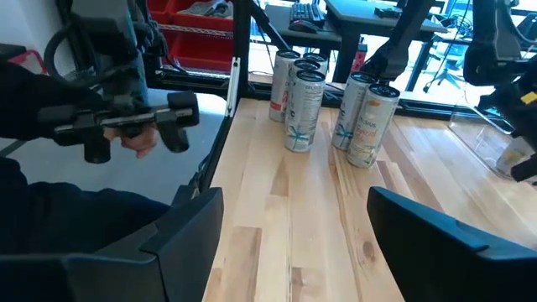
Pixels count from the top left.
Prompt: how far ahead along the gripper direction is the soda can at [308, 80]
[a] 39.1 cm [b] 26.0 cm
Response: a

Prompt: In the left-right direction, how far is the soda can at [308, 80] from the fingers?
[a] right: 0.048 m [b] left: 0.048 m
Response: a

